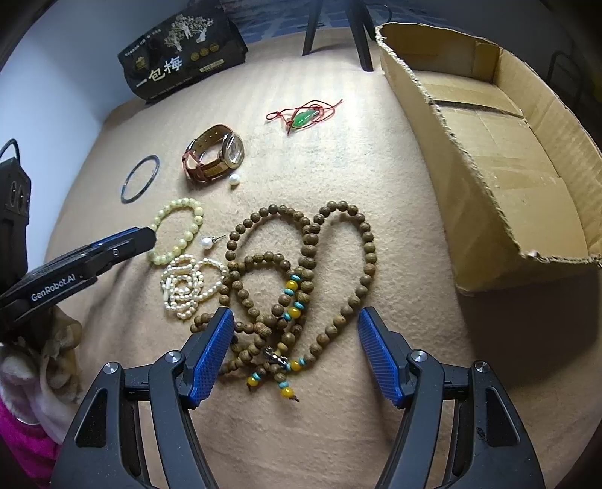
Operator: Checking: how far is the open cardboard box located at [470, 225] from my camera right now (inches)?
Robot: 3.1
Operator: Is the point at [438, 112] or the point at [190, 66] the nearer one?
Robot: point at [438, 112]
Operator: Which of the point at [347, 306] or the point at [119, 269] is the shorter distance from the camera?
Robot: point at [347, 306]
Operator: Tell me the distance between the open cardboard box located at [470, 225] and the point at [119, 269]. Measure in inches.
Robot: 10.9
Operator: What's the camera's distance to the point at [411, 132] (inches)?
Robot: 6.0
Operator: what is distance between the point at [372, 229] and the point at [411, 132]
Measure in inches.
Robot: 3.8
